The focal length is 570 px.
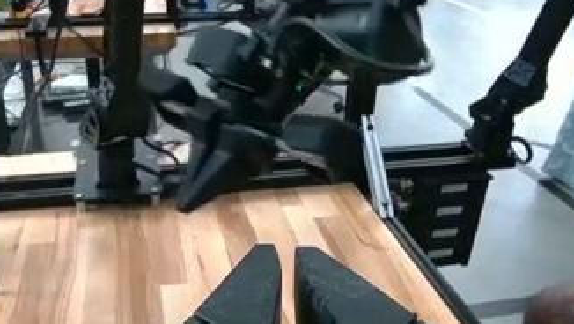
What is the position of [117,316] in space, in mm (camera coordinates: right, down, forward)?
(-188, 170, 608)

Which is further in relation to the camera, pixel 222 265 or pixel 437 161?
pixel 437 161

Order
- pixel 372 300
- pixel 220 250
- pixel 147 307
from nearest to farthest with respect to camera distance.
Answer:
pixel 372 300 < pixel 147 307 < pixel 220 250

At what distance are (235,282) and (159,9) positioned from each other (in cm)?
162.4

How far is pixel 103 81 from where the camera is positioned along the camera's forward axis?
72.9cm

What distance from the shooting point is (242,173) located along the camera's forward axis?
0.46 meters

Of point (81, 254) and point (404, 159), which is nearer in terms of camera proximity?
point (81, 254)

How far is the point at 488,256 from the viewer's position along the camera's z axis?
2.14 m

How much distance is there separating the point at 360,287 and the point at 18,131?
236.1 cm

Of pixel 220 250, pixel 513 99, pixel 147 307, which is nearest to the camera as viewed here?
pixel 147 307

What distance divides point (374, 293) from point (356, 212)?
779mm

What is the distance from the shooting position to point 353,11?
43.2 cm

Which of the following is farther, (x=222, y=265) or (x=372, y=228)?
(x=372, y=228)

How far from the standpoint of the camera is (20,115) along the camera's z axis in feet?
7.62

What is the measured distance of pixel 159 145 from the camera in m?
0.90

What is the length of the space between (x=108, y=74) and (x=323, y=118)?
0.40 m

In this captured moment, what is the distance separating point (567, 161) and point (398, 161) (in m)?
1.87

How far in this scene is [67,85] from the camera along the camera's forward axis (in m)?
2.52

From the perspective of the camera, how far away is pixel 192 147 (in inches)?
18.03

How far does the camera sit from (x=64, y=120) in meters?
2.49

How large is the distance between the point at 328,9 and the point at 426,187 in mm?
617

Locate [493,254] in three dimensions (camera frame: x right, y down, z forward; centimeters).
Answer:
(75.1, 34.1, 215.1)

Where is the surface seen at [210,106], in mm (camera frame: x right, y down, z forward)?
(-62, -44, 455)
